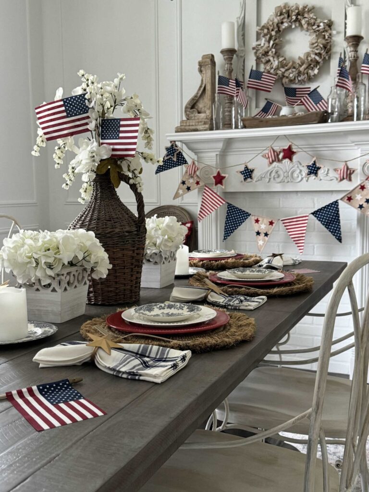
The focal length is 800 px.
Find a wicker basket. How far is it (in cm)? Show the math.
Pixel: (115, 241)
Endpoints: (108, 171), (121, 303)
Apparent span = sqrt((121 - 108)^2 + (303 - 171)^2) = 133 px
Real span: about 35.9 cm
Depth = focal length * real span / apparent span = 800 * 35.9 / 133 = 215.9 cm
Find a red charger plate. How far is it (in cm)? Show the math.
Pixel: (160, 330)
Endpoints: (109, 325), (228, 321)
Apparent span = sqrt((228 - 109)^2 + (325 - 321)^2) = 119 px
Real span: about 27.2 cm
Depth = focal length * real span / apparent span = 800 * 27.2 / 119 = 182.9 cm
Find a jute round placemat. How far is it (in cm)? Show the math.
Pixel: (184, 341)
Endpoints: (81, 334), (253, 334)
Apparent span = 253 - 81 = 172 px
Real span: about 38.6 cm
Depth = focal length * real span / apparent span = 800 * 38.6 / 172 = 179.5 cm
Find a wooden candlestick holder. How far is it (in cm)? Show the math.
Pixel: (352, 68)
Endpoints: (350, 119), (353, 36)
Apparent span = sqrt((353 - 350)^2 + (119 - 36)^2) = 83 px
Real span: about 38.7 cm
Depth = focal length * real span / apparent span = 800 * 38.7 / 83 = 373.0 cm
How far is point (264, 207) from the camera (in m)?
4.115
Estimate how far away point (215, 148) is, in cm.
403.4
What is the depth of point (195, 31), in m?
4.290
